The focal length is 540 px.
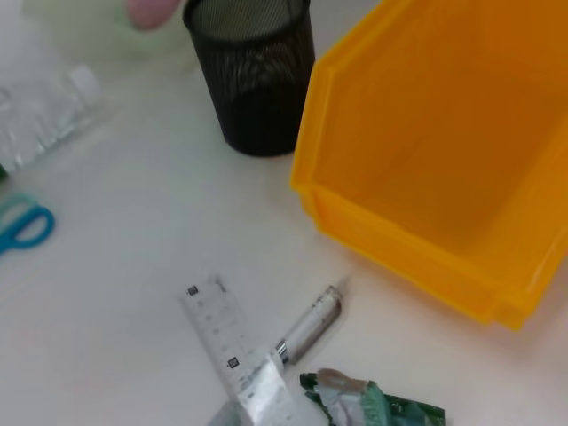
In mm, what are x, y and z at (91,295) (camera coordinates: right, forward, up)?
(-130, 355, -53)

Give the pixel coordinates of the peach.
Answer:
(151,11)

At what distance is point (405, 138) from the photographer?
0.380m

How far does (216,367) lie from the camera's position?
0.311 m

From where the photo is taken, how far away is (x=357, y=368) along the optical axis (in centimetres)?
29.9

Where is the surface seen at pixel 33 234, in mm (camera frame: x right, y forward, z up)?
(-188, 396, -15)

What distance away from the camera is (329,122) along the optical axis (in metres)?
0.293

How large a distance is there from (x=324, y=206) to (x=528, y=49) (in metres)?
0.212

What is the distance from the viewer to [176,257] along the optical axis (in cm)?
36.5

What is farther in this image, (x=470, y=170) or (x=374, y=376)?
(x=470, y=170)

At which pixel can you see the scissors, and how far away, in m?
(21,228), 0.401 m

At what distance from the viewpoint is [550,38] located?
37.8 cm

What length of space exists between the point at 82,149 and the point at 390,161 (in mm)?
253

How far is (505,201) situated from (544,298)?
0.070 metres

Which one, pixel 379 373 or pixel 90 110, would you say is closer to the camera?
pixel 379 373

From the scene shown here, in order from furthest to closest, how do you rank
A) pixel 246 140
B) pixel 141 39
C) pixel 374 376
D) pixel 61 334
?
pixel 141 39
pixel 246 140
pixel 61 334
pixel 374 376

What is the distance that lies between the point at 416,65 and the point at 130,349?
0.252 m

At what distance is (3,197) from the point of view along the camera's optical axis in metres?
0.425

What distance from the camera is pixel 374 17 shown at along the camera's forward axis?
11.81 inches
